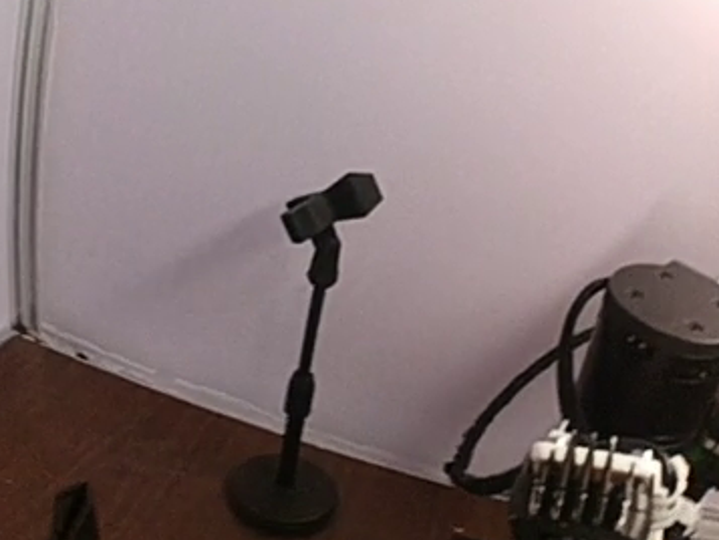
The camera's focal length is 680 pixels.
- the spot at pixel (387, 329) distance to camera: 29.4 inches.
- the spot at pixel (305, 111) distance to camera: 27.2 inches.
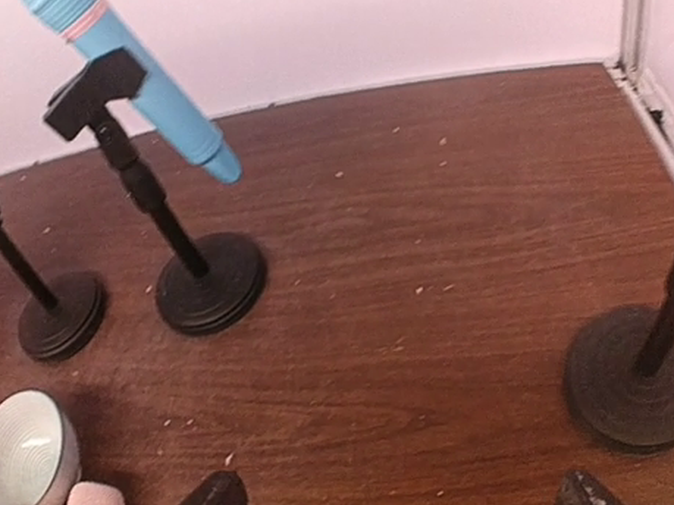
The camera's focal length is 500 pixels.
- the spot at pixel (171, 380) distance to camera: 15.6 inches.
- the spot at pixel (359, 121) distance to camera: 22.2 inches.
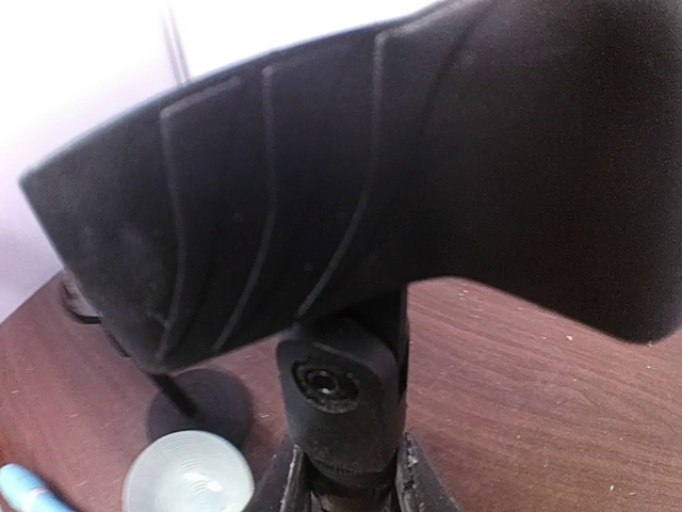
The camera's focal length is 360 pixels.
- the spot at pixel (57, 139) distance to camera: 20.0 inches.
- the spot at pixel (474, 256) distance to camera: 1.7 inches.
